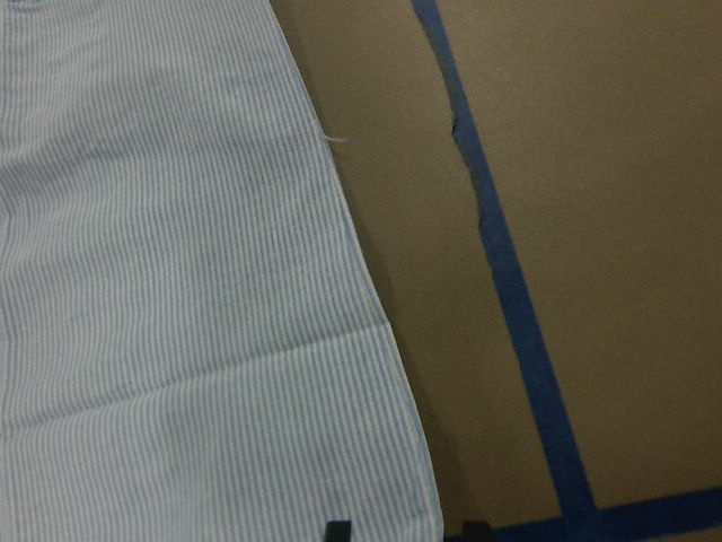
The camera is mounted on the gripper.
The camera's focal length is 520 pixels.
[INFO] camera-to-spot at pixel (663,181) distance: 177 millimetres
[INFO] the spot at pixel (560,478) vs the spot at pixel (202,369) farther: the spot at pixel (202,369)
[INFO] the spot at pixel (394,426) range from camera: 172 millimetres
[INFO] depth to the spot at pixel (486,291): 180 millimetres
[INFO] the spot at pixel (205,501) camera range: 180 millimetres
